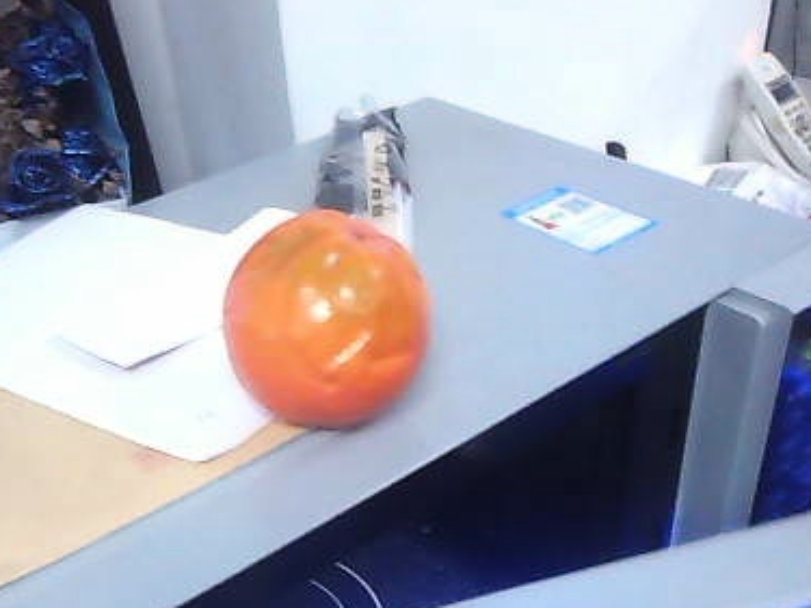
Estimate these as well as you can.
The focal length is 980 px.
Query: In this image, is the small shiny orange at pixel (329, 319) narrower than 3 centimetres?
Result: nope
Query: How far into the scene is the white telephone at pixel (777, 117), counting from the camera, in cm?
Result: 101.8 centimetres
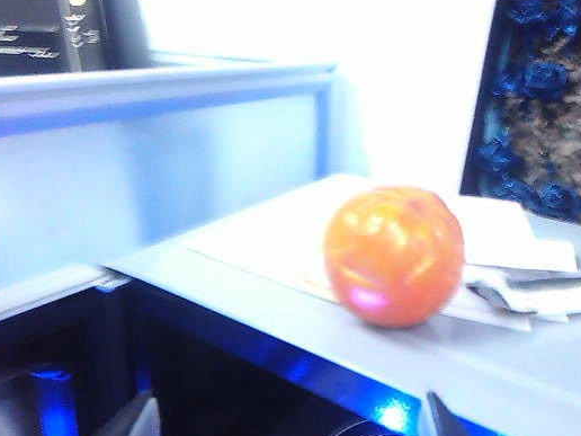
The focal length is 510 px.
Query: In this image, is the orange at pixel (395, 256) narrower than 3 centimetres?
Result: nope
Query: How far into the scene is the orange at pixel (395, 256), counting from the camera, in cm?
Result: 24.8 centimetres
